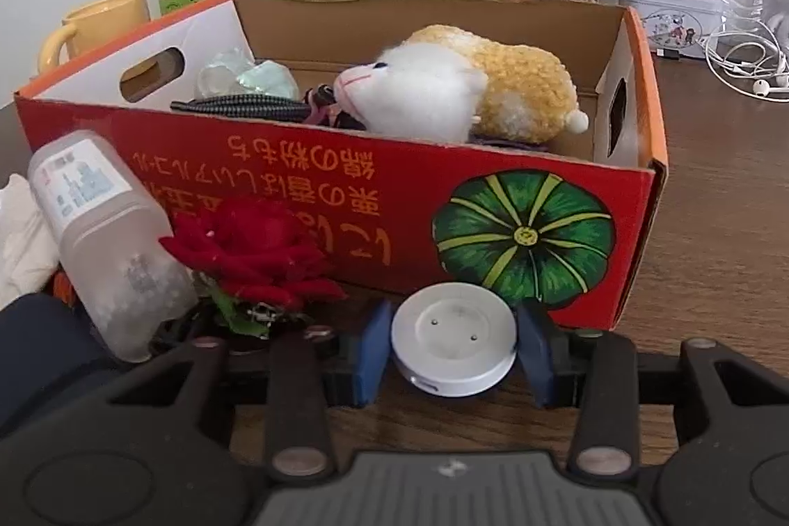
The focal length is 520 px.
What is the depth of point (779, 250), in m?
0.218
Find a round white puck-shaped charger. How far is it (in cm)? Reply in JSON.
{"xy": [451, 333], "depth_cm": 12.9}
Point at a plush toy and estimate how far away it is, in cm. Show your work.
Pixel: (528, 104)
Edges: (484, 135), (506, 45)
Span in pixels = sqrt((506 - 484)^2 + (135 - 45)^2) = 93 px
True span: about 4.9 cm
Depth = focal length * true span / span in pixels = 520 * 4.9 / 93 = 27.4 cm
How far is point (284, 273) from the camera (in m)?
0.150
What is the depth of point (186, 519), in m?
0.041
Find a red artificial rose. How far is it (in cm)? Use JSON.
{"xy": [253, 245], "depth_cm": 15.2}
